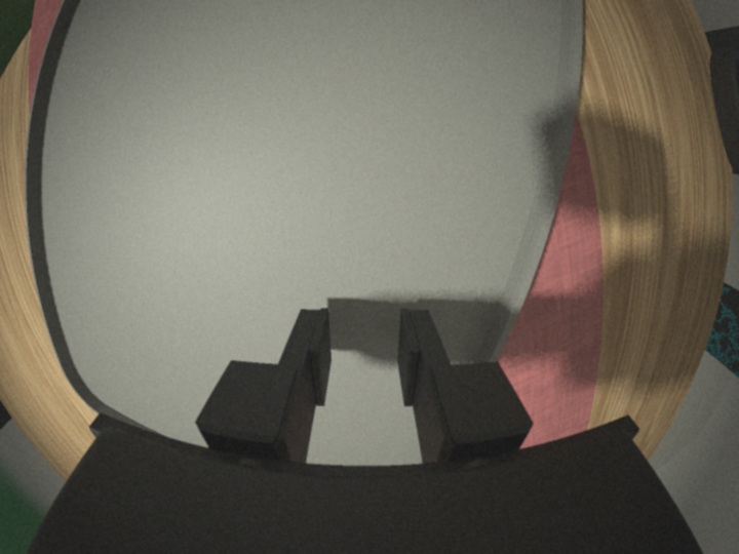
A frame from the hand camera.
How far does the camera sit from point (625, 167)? about 7.6 cm
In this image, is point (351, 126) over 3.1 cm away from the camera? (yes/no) yes
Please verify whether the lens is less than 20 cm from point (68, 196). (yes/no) yes
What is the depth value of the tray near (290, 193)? about 8.0 cm
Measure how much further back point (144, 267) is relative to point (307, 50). about 2.3 cm
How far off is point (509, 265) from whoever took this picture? about 8.7 cm
